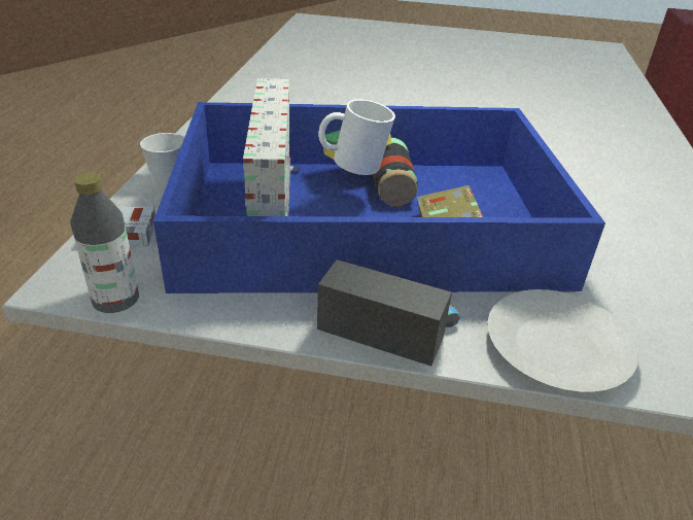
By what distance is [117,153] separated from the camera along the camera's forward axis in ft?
8.166

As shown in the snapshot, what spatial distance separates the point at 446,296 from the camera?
73.8cm

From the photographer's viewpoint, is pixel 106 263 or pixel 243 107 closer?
pixel 106 263

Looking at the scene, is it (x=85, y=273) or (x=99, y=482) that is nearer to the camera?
(x=85, y=273)

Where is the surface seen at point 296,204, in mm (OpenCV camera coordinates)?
(-87, -97, 1038)

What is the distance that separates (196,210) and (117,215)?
0.261 meters

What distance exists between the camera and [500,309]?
0.812 m

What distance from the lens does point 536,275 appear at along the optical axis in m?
0.857

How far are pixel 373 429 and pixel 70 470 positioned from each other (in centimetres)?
67.2

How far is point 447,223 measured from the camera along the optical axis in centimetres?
79.5

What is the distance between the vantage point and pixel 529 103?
147.6 centimetres

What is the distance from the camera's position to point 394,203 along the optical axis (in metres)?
1.033

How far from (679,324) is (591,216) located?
19.4 centimetres

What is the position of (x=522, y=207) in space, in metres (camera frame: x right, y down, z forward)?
(0.313, -0.094, 1.062)

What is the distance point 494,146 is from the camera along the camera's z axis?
116.1 centimetres

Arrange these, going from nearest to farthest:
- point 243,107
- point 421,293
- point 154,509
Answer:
point 421,293, point 243,107, point 154,509

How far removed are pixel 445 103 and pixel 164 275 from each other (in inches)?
35.31
